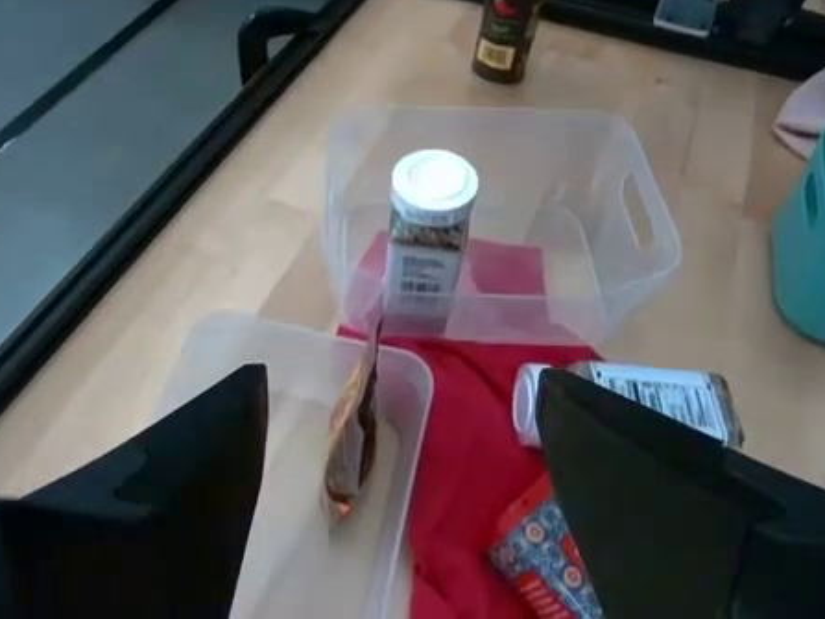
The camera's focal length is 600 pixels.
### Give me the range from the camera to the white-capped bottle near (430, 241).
~31.6 centimeters

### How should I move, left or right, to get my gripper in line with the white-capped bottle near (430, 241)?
right

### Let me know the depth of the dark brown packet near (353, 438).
~27.0 centimeters

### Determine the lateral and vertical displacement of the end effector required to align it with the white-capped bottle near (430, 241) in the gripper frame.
4.0 centimeters to the right, then 2.7 centimeters down

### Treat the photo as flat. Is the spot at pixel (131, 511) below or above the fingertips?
below

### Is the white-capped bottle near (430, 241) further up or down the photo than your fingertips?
up

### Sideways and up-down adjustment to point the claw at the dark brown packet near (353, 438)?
0.2 centimeters to the left, then 9.8 centimeters down

